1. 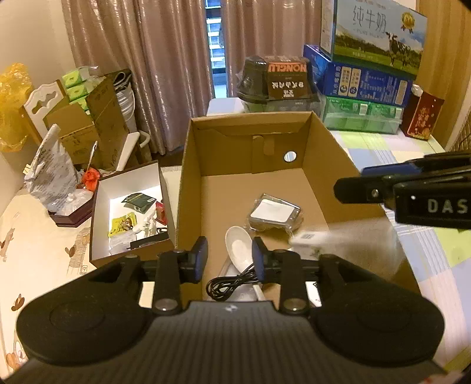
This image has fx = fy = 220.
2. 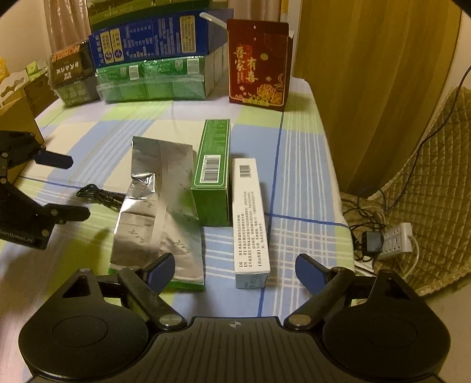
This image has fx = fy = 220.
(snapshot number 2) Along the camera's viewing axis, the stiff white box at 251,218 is 0.185m out.
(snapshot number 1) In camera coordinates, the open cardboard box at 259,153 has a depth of 0.396m.
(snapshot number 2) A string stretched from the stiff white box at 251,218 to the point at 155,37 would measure 0.378m.
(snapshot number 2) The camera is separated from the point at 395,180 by 0.592m.
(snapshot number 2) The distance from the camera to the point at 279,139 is 0.318m.
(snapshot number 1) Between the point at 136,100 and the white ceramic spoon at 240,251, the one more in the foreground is the white ceramic spoon at 240,251.
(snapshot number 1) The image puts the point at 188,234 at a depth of 0.235m.
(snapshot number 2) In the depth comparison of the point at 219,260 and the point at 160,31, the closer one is the point at 219,260.
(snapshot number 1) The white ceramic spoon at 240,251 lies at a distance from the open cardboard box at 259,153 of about 0.195m.
